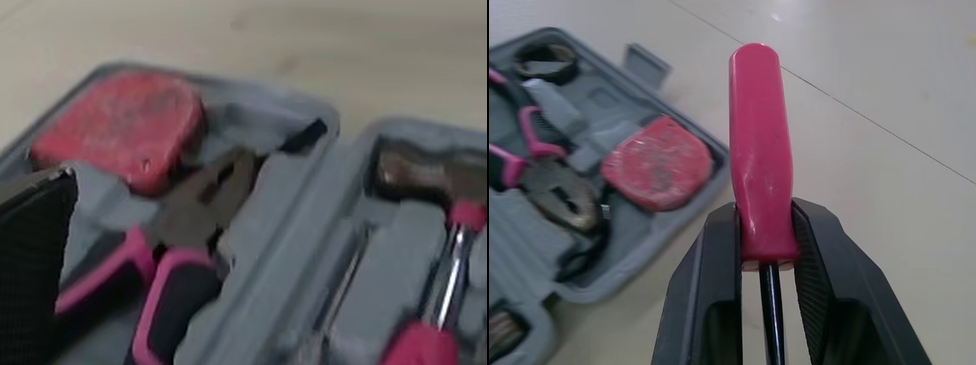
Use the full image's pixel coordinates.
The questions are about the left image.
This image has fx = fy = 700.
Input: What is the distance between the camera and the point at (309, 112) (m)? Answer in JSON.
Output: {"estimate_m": 0.269}
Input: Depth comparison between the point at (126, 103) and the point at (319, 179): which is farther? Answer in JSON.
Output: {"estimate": "point at (126, 103)"}
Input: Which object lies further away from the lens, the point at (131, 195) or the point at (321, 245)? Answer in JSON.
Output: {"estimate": "point at (131, 195)"}
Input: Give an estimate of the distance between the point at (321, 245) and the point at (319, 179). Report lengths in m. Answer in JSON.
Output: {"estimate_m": 0.032}
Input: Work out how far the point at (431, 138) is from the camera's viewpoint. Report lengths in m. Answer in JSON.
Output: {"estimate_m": 0.249}
